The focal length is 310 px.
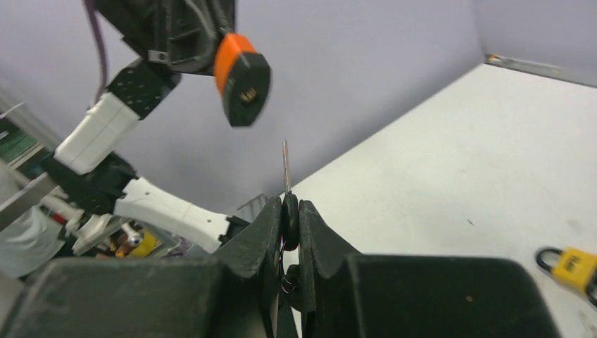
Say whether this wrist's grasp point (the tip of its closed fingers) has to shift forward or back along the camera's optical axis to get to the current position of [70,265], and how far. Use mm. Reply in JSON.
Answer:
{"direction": "back", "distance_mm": 116}

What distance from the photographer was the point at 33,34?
1.973 ft

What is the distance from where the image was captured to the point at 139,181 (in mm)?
551

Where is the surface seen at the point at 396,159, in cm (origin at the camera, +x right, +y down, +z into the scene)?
(23.6, -2.1, 71.8)

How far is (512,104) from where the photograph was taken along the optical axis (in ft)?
2.131

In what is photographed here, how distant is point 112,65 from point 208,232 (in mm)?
419

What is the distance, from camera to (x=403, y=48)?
796 millimetres

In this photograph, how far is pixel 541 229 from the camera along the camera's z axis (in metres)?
0.436

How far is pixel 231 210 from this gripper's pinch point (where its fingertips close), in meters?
0.791

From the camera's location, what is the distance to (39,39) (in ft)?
1.992

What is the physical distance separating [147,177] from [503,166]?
80.9 centimetres

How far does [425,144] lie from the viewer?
2.306 ft

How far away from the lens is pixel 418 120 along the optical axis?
0.785 m

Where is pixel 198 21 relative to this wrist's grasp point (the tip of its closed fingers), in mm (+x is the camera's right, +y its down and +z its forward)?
(-73, -132, 86)

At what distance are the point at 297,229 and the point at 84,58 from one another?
72.7 cm

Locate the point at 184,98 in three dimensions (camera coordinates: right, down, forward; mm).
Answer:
(-270, -169, 732)

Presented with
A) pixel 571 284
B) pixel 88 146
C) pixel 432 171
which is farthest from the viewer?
pixel 432 171

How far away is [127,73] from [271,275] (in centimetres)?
38.6

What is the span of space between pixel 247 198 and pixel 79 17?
22.52 inches

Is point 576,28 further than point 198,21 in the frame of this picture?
Yes

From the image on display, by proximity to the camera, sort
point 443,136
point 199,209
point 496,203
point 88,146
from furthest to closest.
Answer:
point 443,136, point 199,209, point 496,203, point 88,146

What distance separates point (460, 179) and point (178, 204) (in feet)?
1.745

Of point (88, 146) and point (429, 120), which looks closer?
point (88, 146)

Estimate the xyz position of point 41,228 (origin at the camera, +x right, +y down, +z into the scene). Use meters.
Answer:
(-1.626, 0.382, 1.924)

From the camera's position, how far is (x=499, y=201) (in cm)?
50.3

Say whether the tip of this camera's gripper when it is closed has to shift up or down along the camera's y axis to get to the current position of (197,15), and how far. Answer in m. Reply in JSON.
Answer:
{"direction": "up", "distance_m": 0.136}

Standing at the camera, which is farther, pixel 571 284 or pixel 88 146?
pixel 88 146
